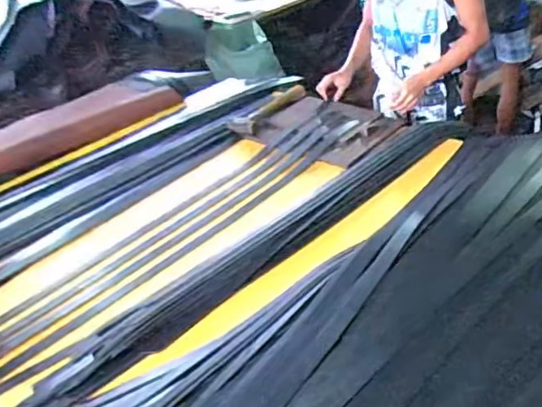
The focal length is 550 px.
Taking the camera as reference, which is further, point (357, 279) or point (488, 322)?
point (357, 279)

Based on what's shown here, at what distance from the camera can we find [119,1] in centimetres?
246.9

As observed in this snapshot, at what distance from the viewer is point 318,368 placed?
2.645 feet

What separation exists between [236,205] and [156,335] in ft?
1.565

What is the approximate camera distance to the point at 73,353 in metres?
1.092

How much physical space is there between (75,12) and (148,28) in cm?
30.9

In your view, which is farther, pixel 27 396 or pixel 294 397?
pixel 27 396

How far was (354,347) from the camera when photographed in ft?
2.706

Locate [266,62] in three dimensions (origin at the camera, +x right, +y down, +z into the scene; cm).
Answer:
(0.2, -71.5, 291.0)

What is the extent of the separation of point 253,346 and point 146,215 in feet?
2.295

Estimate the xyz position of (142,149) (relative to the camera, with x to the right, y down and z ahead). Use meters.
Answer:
(-0.349, -0.149, 1.684)

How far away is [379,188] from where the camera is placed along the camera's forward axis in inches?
50.77

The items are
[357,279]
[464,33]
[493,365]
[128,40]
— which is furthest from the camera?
[128,40]

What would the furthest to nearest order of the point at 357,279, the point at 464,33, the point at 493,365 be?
the point at 464,33
the point at 357,279
the point at 493,365

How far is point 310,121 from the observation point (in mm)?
1667

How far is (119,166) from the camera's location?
164.2 cm

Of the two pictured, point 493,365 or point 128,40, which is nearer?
point 493,365

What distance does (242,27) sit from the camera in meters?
2.846

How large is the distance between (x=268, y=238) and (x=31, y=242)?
60.9 cm

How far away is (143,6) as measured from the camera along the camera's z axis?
2.579m

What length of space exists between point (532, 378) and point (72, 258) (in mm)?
1097

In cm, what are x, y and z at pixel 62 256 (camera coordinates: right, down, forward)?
(-48.6, 13.3, 145.0)

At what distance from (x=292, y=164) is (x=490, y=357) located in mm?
871
